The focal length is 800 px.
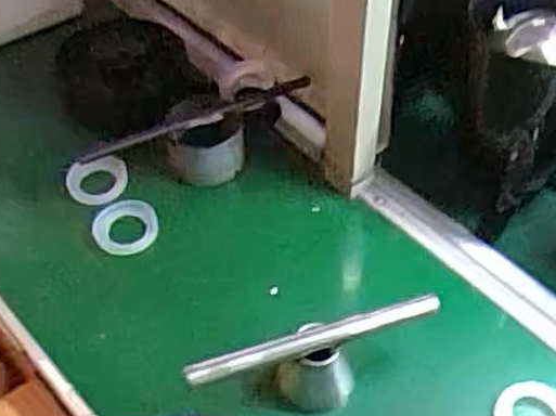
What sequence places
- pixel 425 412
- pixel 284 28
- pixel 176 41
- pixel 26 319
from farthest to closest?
pixel 284 28
pixel 176 41
pixel 26 319
pixel 425 412

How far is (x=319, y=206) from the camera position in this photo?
778 mm

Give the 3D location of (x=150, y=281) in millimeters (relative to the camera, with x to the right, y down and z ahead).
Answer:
(-118, 67, 734)

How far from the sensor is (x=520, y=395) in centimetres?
62.6

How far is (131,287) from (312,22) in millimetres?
446

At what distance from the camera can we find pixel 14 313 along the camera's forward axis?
2.242 ft

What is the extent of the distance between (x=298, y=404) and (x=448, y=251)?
0.711 feet

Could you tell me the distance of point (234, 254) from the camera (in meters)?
0.754

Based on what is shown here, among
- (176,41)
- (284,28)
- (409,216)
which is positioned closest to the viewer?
(409,216)

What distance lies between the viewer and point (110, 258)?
0.744 meters

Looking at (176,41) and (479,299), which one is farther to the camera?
(176,41)

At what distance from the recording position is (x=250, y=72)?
86.1 cm

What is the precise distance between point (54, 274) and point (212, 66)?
12.51 inches

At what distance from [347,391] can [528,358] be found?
157mm

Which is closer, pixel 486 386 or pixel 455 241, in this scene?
pixel 486 386

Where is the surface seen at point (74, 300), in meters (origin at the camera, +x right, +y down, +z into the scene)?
(-0.181, 0.083, 0.710)

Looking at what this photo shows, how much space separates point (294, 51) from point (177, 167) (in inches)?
13.12

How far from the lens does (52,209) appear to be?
77.3 centimetres

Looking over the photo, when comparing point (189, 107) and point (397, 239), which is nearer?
point (397, 239)

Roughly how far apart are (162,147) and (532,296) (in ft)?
1.237

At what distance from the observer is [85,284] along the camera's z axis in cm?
72.3

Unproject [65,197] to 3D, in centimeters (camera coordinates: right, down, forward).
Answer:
(-20.7, -1.0, 78.1)

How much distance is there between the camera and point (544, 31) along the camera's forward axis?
27.44 inches
